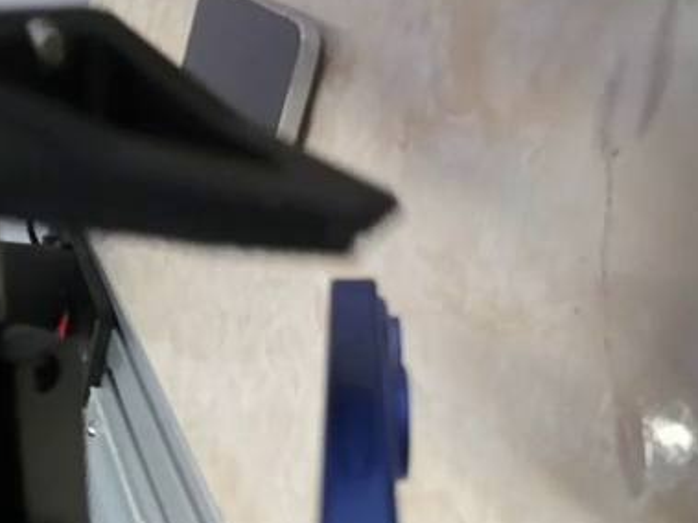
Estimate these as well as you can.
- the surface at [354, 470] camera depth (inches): 3.6
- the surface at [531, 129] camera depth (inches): 8.8
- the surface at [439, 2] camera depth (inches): 10.4
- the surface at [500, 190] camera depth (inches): 9.1
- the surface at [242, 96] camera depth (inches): 14.5
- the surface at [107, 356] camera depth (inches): 21.8
